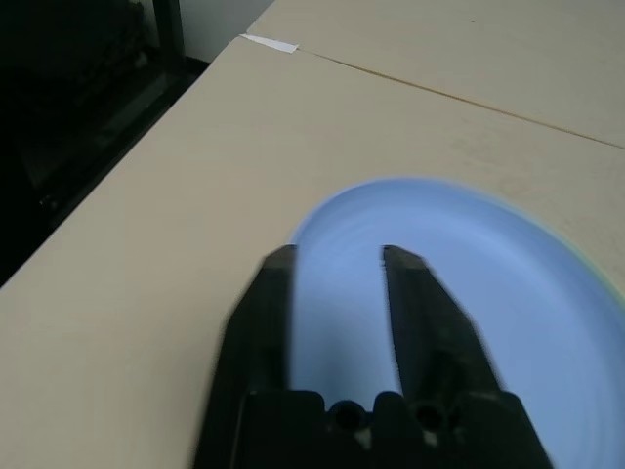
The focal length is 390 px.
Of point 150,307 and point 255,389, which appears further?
point 150,307

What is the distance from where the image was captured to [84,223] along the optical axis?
0.232 meters

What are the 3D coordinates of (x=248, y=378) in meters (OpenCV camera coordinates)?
(-0.012, 0.026, 0.070)

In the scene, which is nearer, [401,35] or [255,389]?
[255,389]

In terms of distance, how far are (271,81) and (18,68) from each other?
1.006 meters

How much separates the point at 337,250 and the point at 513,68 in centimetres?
35.4

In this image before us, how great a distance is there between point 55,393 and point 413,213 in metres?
0.214

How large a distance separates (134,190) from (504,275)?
0.797ft

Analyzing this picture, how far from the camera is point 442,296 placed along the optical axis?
0.305ft

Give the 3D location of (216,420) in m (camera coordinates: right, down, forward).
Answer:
(-0.016, 0.031, 0.064)

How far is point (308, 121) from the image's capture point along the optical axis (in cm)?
31.9

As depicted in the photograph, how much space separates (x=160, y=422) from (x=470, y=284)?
183mm

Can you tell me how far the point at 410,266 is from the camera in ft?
0.342

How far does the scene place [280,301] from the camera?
88 mm

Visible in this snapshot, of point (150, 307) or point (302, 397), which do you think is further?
point (150, 307)

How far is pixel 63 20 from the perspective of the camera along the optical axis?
3.645 feet

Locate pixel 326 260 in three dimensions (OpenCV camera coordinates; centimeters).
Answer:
(0.7, 1.4, 21.7)

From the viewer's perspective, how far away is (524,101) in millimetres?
390

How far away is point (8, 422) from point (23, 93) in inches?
45.10

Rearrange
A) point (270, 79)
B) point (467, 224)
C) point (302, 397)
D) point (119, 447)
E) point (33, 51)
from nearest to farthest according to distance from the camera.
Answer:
1. point (302, 397)
2. point (119, 447)
3. point (467, 224)
4. point (270, 79)
5. point (33, 51)

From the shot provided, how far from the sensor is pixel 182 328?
20.0cm

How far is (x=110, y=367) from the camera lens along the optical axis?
183 millimetres

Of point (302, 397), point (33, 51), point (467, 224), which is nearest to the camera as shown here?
point (302, 397)
